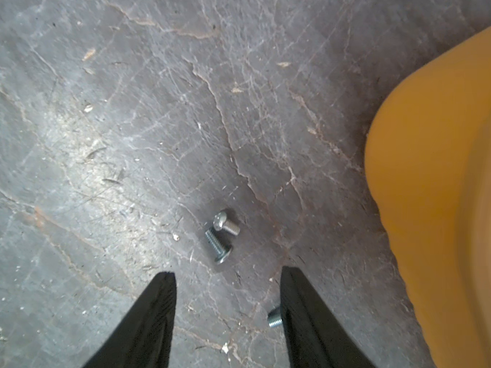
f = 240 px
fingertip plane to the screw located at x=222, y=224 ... 3.3 cm.
